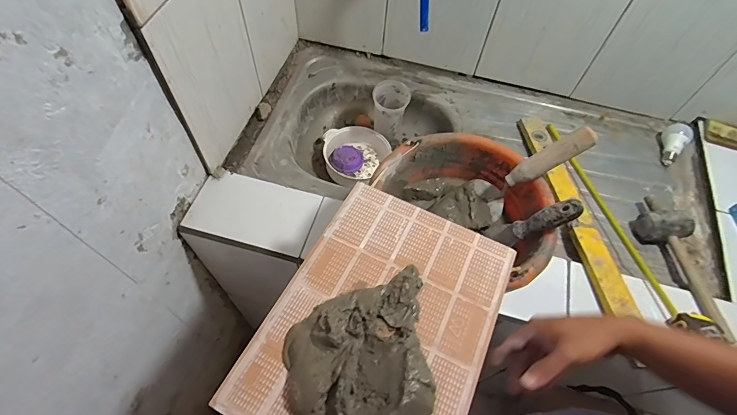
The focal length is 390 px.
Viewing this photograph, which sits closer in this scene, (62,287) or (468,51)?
(62,287)

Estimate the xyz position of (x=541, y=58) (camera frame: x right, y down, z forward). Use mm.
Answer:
(428, -369, 973)

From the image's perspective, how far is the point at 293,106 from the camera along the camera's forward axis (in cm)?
100.8

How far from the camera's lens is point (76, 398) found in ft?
2.13

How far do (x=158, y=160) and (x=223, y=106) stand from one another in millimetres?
195

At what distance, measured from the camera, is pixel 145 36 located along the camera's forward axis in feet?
1.84

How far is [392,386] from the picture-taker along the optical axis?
0.42 metres

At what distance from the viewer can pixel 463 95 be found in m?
1.04

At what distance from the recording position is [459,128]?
984 millimetres

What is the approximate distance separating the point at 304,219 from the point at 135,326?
37.6cm

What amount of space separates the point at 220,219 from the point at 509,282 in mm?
557

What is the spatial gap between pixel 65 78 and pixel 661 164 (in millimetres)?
1170

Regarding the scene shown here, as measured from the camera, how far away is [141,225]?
68.5 cm

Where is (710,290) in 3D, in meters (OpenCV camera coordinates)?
(0.654, 0.158, 0.754)

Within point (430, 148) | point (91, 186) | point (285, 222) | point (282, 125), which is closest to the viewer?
point (91, 186)

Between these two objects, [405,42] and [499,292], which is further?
[405,42]

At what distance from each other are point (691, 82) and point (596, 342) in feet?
3.17

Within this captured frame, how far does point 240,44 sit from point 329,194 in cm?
36.1

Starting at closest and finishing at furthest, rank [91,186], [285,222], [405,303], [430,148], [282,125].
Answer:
[405,303], [91,186], [430,148], [285,222], [282,125]

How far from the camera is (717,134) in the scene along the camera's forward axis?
94.3 cm

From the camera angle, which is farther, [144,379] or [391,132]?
[391,132]

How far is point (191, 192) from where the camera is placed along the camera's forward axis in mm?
802

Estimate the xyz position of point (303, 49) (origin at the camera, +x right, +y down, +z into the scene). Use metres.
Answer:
(-0.182, -0.438, 1.094)
